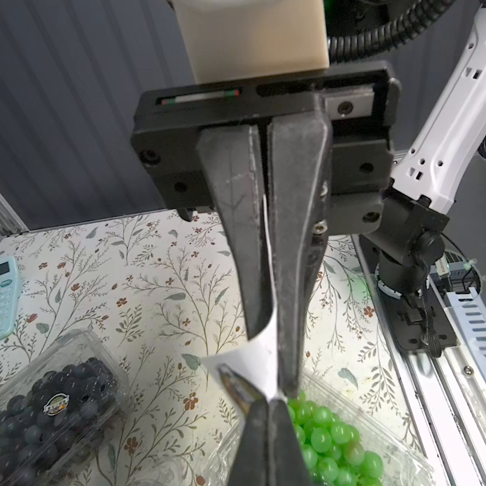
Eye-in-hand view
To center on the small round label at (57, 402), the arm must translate left.
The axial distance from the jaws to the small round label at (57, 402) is 0.178 m.
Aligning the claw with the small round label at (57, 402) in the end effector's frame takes 0.222 m to the left and 0.232 m down.
